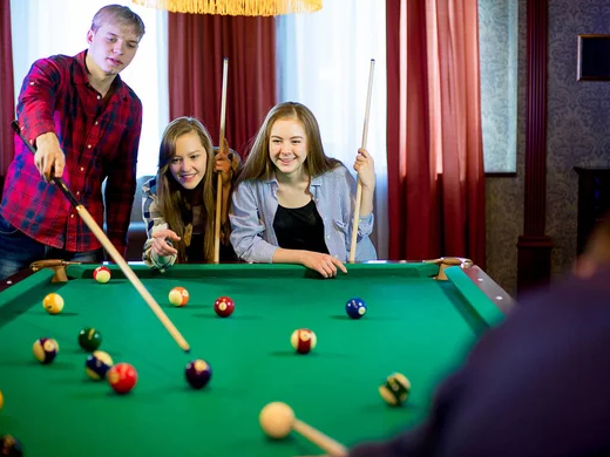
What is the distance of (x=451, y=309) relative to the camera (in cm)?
212

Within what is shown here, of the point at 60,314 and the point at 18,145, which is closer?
the point at 60,314

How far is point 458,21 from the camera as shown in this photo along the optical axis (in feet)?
15.8

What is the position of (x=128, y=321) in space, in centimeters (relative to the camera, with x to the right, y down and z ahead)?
(-44, 23, 206)

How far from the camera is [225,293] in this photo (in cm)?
241

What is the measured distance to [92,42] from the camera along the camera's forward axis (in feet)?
9.89

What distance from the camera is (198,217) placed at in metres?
3.19

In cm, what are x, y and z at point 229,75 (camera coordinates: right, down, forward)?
(-44, -90, 484)

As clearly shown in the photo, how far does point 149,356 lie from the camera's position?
1.74 metres

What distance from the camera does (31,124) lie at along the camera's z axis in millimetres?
2581

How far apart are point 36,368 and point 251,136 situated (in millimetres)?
3313

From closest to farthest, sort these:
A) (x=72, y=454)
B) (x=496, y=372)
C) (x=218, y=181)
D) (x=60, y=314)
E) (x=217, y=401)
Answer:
(x=496, y=372)
(x=72, y=454)
(x=217, y=401)
(x=60, y=314)
(x=218, y=181)

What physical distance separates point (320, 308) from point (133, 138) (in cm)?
139

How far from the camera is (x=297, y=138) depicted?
3055mm

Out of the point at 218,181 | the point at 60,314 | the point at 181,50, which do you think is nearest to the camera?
the point at 60,314

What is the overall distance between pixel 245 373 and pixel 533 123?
3698mm

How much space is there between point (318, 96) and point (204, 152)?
1.96 meters

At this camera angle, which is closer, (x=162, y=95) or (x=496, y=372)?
(x=496, y=372)

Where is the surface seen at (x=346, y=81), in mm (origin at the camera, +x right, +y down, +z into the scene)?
(247, -874, 4920)

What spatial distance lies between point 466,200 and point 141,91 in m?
2.05

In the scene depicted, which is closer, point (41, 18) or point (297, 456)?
point (297, 456)

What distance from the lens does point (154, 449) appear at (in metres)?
1.23

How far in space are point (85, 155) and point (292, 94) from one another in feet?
6.72
